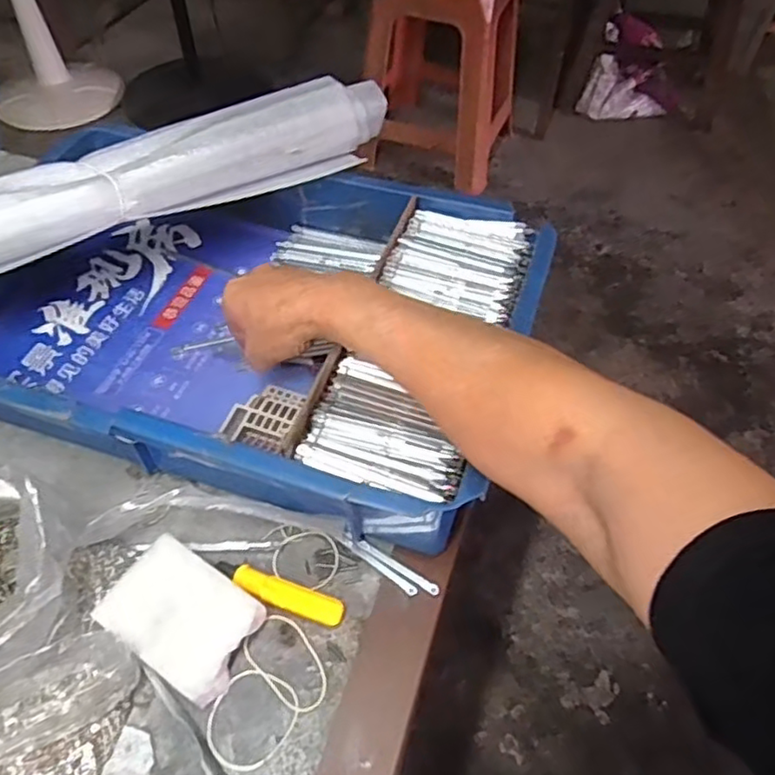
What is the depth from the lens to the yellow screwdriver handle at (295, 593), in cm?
39.6
